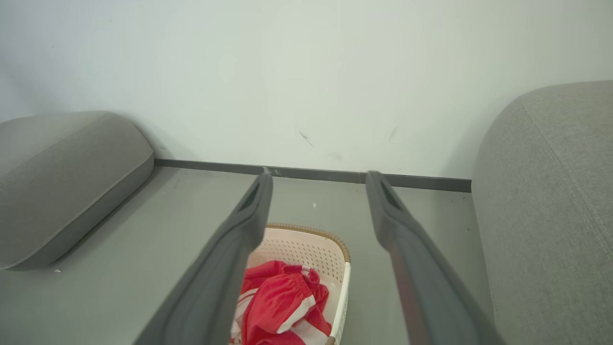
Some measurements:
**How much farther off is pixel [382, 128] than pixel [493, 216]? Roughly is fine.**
24 centimetres.

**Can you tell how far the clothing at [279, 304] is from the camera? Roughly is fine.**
Somewhere near 41 centimetres.

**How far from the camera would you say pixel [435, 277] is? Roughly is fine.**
About 6 centimetres.

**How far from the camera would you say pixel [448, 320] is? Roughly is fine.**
Roughly 5 centimetres.

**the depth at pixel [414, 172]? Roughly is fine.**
Around 65 centimetres.

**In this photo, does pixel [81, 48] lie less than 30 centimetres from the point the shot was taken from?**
no

